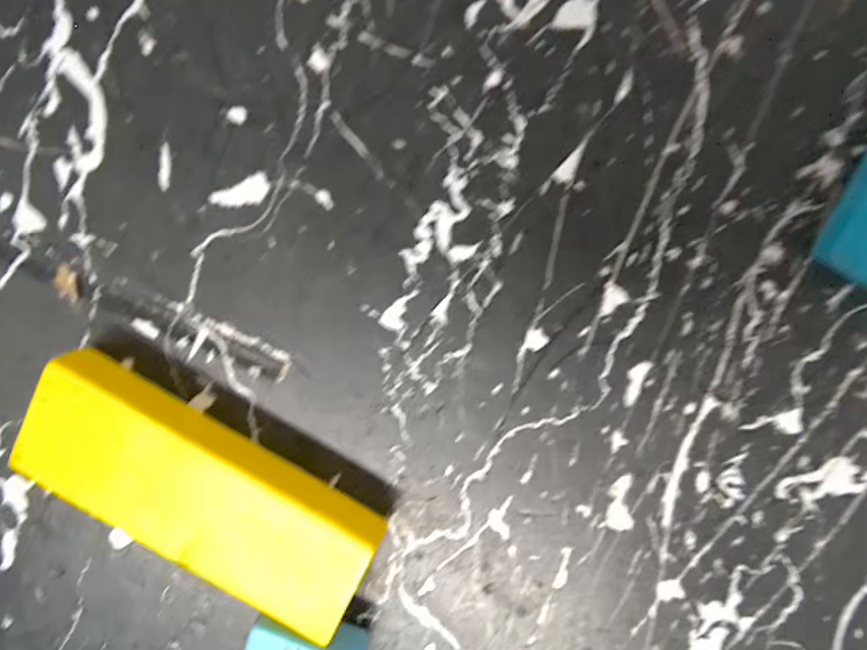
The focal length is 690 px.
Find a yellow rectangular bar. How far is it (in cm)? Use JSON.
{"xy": [143, 461], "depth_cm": 16.5}
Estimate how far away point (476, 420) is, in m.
0.18
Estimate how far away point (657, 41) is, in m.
0.16
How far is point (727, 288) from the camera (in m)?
0.17
